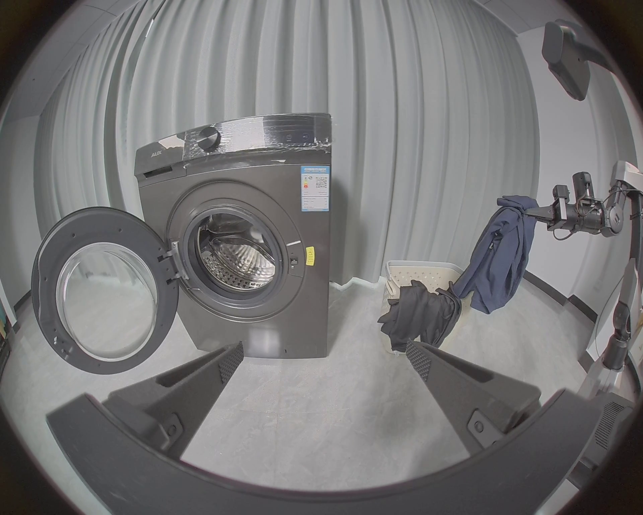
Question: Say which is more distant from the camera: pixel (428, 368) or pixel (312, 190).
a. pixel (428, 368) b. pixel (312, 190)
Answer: b. pixel (312, 190)

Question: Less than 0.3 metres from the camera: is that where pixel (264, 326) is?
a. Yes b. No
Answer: b. No

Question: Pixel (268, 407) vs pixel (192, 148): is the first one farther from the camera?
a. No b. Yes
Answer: b. Yes

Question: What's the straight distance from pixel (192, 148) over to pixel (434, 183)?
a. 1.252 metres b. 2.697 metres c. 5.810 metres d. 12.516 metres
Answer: a. 1.252 metres

